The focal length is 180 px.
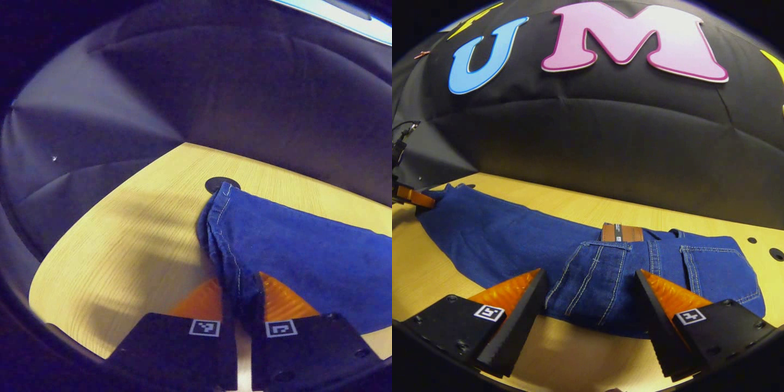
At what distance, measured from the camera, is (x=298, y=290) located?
0.394 ft

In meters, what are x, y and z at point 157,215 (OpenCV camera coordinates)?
(-0.044, 0.025, 0.192)

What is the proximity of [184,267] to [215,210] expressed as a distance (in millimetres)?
84

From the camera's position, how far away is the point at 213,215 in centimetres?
19.2

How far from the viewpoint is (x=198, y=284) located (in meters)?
0.13

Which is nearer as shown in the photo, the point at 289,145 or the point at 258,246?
the point at 258,246

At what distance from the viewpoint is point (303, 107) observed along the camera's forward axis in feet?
0.64

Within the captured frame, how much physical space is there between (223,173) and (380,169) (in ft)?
1.03

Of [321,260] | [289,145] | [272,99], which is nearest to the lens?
[321,260]

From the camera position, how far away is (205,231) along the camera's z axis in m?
0.18

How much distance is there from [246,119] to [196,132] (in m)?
0.11

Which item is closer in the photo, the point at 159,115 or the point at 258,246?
the point at 258,246

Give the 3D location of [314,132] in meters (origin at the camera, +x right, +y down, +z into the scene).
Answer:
(0.188, -0.124, 0.221)

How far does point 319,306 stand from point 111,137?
1.478 feet

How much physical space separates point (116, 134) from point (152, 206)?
236mm

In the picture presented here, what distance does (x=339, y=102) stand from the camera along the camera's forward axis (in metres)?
0.15

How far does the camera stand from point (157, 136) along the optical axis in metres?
0.35

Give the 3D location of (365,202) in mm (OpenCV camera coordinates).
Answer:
(348, 14, 235)

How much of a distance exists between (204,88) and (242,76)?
68 millimetres

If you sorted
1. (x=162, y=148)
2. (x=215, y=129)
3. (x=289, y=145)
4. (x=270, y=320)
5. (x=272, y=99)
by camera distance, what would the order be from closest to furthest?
1. (x=270, y=320)
2. (x=272, y=99)
3. (x=289, y=145)
4. (x=215, y=129)
5. (x=162, y=148)

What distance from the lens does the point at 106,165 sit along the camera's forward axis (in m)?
0.34

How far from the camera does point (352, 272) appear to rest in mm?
122
